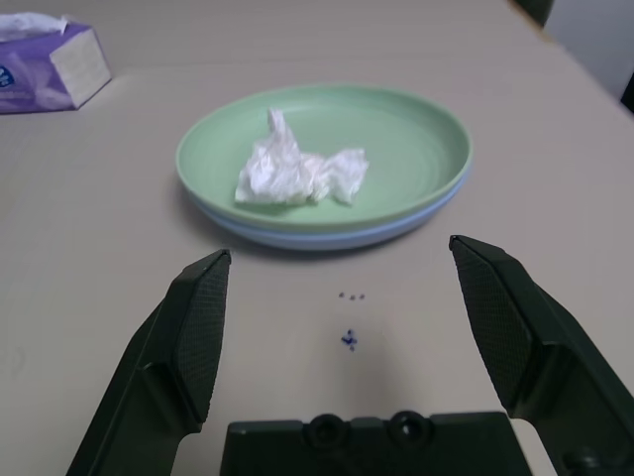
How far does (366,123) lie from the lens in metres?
0.325

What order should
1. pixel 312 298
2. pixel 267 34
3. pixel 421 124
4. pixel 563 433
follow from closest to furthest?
pixel 563 433 → pixel 312 298 → pixel 421 124 → pixel 267 34

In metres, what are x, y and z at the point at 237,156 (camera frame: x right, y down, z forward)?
(-0.059, -0.064, 0.311)

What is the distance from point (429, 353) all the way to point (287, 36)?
549mm

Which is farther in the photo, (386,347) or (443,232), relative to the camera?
(443,232)

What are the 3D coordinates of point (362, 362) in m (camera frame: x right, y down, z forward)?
(0.023, 0.058, 0.179)

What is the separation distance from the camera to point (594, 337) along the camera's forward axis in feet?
0.585

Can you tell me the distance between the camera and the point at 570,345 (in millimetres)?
76

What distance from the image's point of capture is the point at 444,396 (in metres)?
0.164

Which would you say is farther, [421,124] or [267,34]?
[267,34]

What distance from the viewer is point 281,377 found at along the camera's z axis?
176 mm

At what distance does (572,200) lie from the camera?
25.4cm

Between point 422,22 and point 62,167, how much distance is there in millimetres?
544

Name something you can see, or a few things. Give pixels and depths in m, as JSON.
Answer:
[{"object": "crumpled white tissue", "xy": [298, 172], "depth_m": 0.238}, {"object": "green plate", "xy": [396, 139], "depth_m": 0.308}, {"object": "blue plate", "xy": [327, 239], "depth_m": 0.212}]

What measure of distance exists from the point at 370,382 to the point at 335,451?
0.117 m

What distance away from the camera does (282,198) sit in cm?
23.5

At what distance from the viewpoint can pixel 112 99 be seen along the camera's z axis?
44.5cm

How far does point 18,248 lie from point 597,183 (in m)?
0.397
